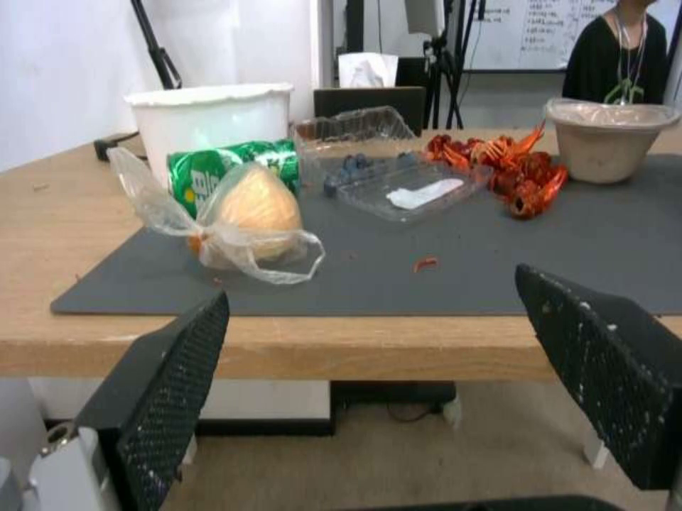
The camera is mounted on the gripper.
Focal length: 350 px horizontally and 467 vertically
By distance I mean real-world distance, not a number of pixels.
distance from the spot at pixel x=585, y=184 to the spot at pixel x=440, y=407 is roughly 90.3 centimeters
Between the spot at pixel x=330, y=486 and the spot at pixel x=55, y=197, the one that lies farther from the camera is the spot at pixel x=330, y=486.
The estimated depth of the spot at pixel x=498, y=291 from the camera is 26.6 centimeters.
